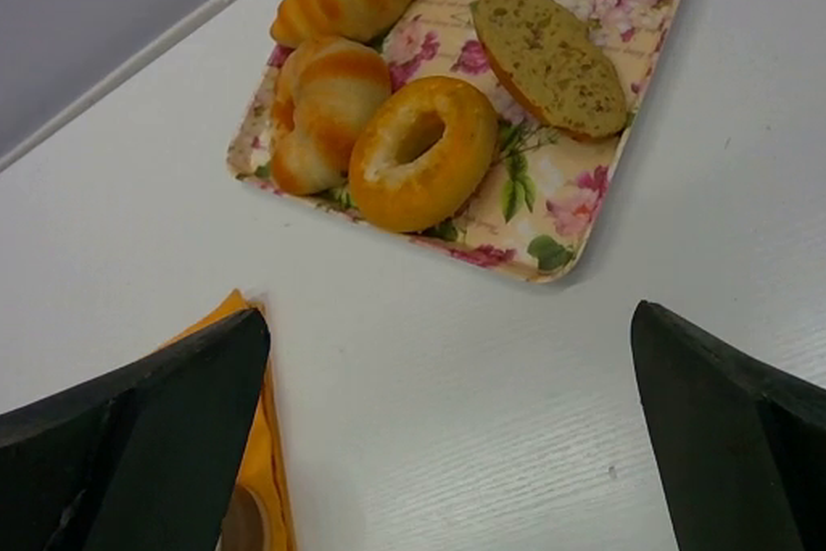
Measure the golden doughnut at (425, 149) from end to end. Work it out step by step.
Real span ≈ 9.5 cm
Endpoints: (374, 225), (471, 86)
Span in pixels = √((471 − 374)² + (225 − 86)²) = 169 px
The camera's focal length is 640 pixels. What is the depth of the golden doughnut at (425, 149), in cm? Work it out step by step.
Depth = focal length × real span ÷ span in pixels = 640 × 9.5 ÷ 169 = 36.0 cm
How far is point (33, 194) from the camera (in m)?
0.627
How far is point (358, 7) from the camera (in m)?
0.419
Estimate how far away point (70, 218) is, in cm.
57.9
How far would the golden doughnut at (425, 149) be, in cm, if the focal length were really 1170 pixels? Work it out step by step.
Depth = focal length × real span ÷ span in pixels = 1170 × 9.5 ÷ 169 = 65.8 cm
